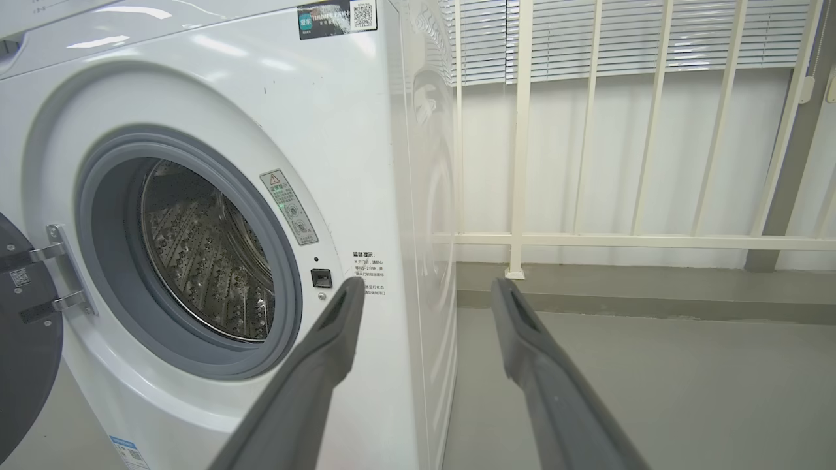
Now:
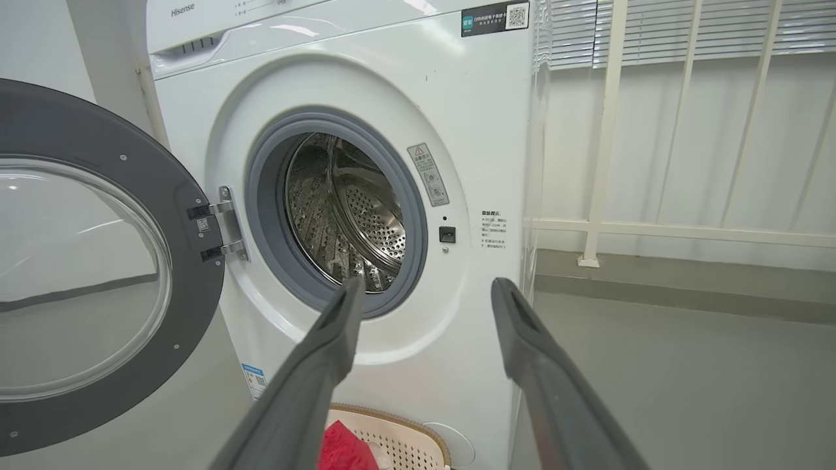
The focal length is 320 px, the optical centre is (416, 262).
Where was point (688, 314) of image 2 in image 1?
[609, 320]
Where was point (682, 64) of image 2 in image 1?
[586, 80]
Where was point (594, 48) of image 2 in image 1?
[506, 64]
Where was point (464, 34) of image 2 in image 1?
[302, 36]
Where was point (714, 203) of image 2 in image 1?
[624, 212]
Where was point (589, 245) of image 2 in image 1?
[514, 257]
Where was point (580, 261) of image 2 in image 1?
[506, 273]
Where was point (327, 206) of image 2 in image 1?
[220, 234]
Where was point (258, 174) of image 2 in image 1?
[90, 209]
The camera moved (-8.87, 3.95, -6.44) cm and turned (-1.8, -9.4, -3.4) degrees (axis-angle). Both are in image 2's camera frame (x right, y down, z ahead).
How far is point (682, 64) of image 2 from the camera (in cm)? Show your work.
In image 1: (586, 80)
Lens distortion: too large to triangulate
Depth by eye ≈ 101.0 cm
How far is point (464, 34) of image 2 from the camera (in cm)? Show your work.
In image 1: (302, 36)
Lens distortion: small
Without the rotation = (302, 36) rotated by (1.8, 9.4, 3.4) degrees = (370, 25)
Parallax in x = 370 - 464 = -94 px
Pixels from centre = 370 - 416 = -46 px
Depth = (focal length · move right - pixels from centre · move ahead) / parallax = (320 · (-8.87) - (-46) · (-6.44)) / (-94) = (-2838.4 - 296.24) / (-94) = -3134.64 / (-94) = 33.3 cm
